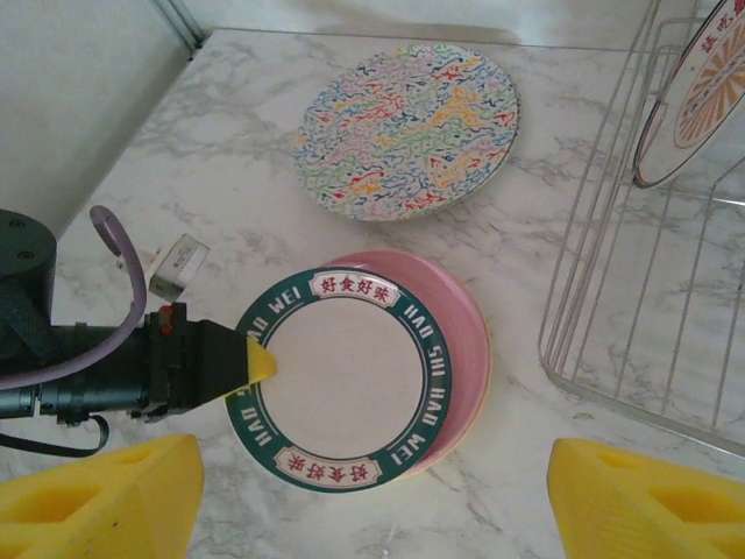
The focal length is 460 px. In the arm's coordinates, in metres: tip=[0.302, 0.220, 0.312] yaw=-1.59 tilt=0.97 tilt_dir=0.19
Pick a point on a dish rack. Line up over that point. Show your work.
Dish rack: pixel (643, 337)
Going straight down, the gripper lands at: (486, 517)
Error right in the picture ≈ 0.137 m
Error up in the picture ≈ 0.128 m
Picture right, in the arm's axes = (cos(yaw), sin(yaw)) = (cos(-1.59), sin(-1.59)) = (-0.019, -1.000)
Picture up, in the arm's axes = (-sin(yaw), cos(yaw)) = (1.000, -0.019)
Move = error right × picture right + error up × picture up = 0.137 × (-0.019, -1.000) + 0.128 × (1.000, -0.019) = (0.125, -0.139) m
Target = tip + move = (0.302, 0.220) + (0.125, -0.139) = (0.427, 0.081) m
Distance to move = √(0.125² + (-0.139)²) = 0.187 m
Lined up to begin with (within 0.02 m)? 0.187 ≥ 0.02, so no
